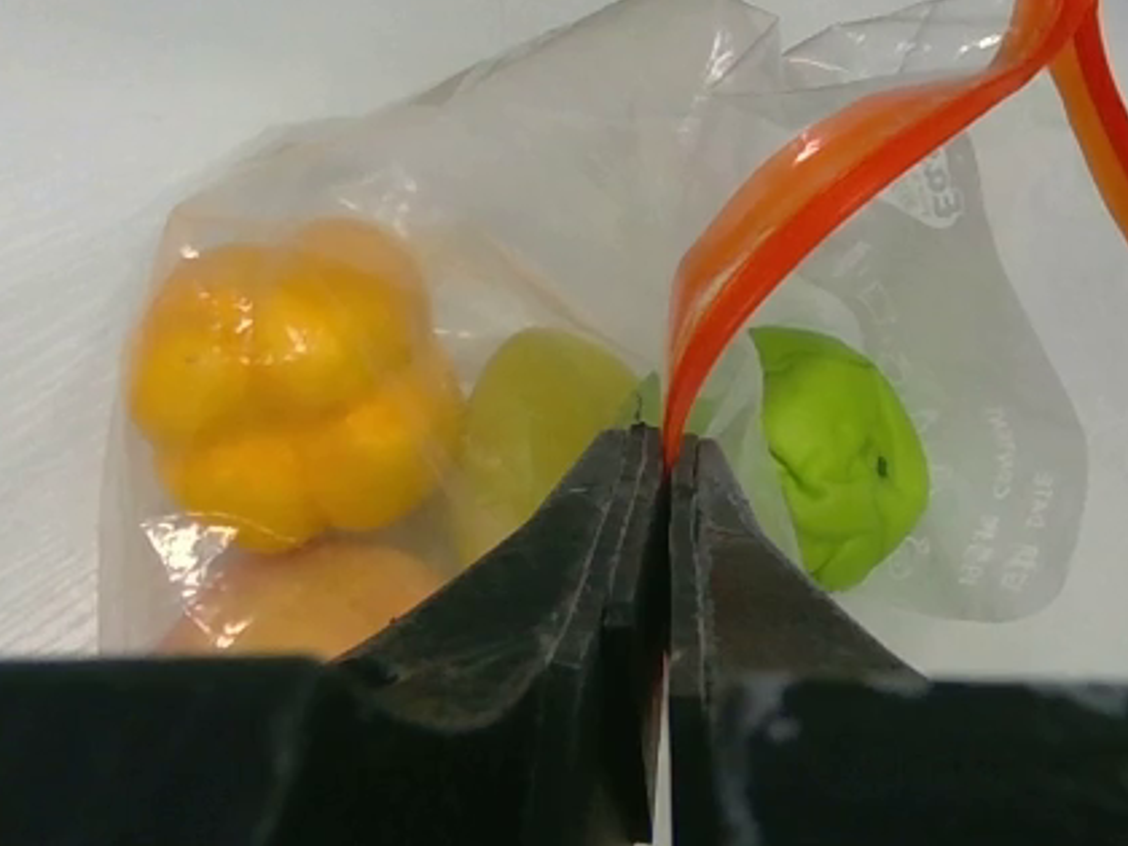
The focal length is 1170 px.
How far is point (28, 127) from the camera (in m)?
0.314
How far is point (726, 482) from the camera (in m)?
0.125
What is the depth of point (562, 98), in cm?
36.2
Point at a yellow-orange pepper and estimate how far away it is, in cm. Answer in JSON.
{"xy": [291, 377], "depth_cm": 25.5}
